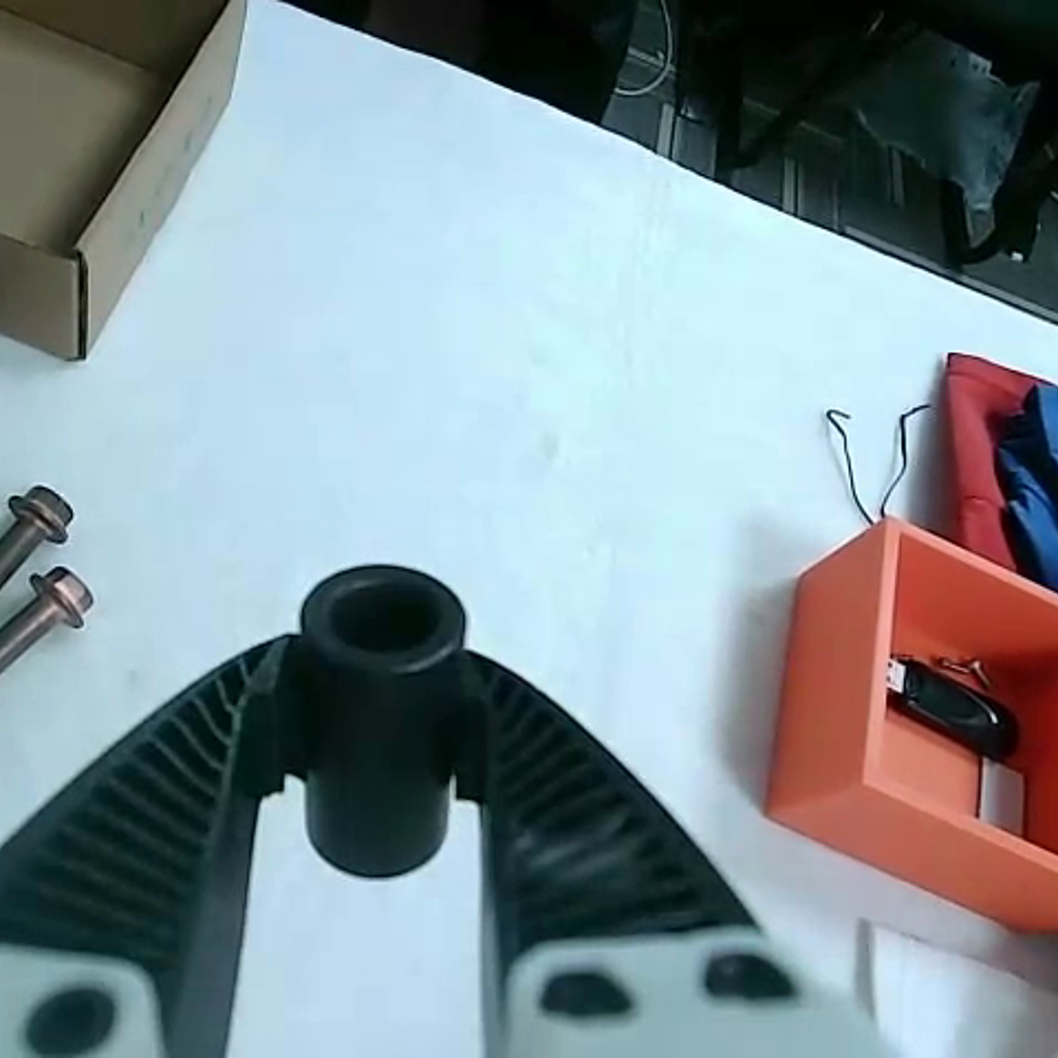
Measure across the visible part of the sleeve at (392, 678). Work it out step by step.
Actual size: about 4.6 cm
Edges: (392, 567), (392, 876)
Size in pixels = 876 - 567 = 309 px
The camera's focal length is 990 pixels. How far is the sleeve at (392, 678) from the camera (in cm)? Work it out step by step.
Depth = focal length * actual size / size in pixels = 990 * 4.6 / 309 = 14.7 cm
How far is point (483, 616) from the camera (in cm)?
33.7
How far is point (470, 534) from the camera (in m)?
0.349
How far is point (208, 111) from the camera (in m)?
0.393
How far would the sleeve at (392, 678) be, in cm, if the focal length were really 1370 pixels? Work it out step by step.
Depth = focal length * actual size / size in pixels = 1370 * 4.6 / 309 = 20.4 cm
